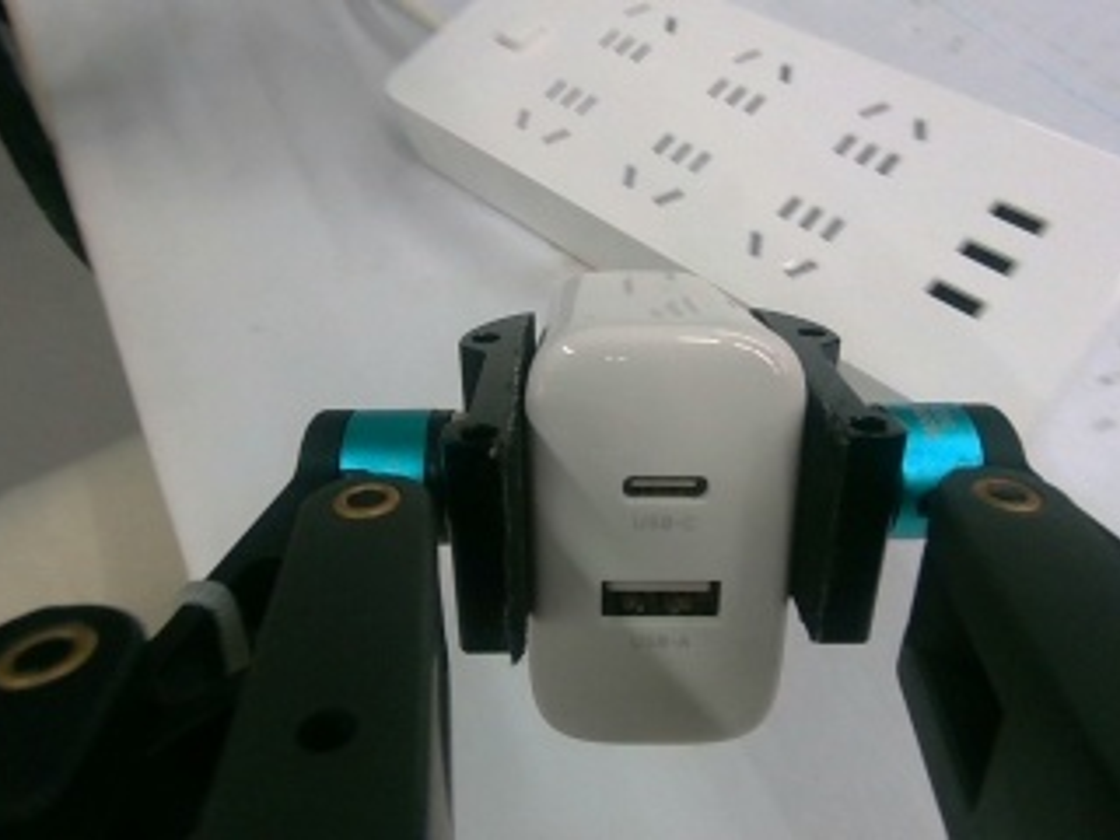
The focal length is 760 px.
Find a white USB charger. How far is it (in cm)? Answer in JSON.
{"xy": [656, 509], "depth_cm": 9.4}
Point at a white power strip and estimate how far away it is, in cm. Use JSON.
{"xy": [792, 148], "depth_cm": 20.5}
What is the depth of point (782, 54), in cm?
22.1
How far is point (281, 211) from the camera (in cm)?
27.4
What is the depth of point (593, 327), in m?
0.091
